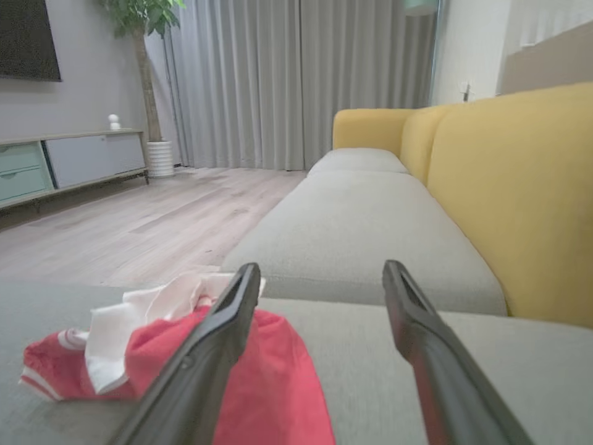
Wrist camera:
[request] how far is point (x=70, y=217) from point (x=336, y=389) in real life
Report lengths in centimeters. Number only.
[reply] 239.5
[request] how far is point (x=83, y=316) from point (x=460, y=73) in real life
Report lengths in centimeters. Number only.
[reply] 250.0
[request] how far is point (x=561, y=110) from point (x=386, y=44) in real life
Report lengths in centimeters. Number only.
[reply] 314.8
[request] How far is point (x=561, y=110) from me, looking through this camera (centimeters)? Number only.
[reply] 48.5
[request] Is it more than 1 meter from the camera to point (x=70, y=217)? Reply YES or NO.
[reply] YES
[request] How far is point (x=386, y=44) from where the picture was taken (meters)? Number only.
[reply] 3.151
